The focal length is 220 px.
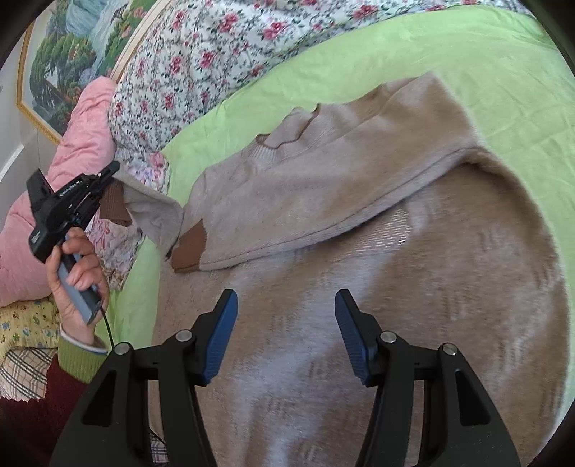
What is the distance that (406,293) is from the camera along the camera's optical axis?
128 millimetres

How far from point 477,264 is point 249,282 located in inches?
7.81

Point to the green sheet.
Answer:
[467,58]

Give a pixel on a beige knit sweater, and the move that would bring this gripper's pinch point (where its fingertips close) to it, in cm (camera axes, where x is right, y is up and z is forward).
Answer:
(359, 223), offset (5.7, 5.0, 4.0)

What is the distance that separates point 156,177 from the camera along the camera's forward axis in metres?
0.588

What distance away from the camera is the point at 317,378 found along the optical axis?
0.139 meters

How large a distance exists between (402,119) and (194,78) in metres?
0.477

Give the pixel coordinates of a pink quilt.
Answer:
(79,144)

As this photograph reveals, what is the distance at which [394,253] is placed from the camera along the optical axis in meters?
0.144

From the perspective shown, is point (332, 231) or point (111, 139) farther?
point (111, 139)

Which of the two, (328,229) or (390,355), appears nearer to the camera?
(390,355)

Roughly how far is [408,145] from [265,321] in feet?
0.684

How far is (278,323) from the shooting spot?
0.595 feet

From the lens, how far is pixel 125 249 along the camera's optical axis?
0.531 metres

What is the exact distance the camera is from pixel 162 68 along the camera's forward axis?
361 millimetres

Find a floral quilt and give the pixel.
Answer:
[201,61]

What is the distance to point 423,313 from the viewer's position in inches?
4.42

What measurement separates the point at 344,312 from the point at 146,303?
1.477 feet

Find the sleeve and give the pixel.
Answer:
(151, 208)

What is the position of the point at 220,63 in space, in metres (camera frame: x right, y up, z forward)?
(-0.145, 0.391, 0.362)

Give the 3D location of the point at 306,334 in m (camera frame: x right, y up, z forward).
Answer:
(0.016, -0.073, 0.162)

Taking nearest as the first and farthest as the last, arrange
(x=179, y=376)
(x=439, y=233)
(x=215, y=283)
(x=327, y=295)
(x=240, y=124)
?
(x=179, y=376) → (x=439, y=233) → (x=327, y=295) → (x=215, y=283) → (x=240, y=124)
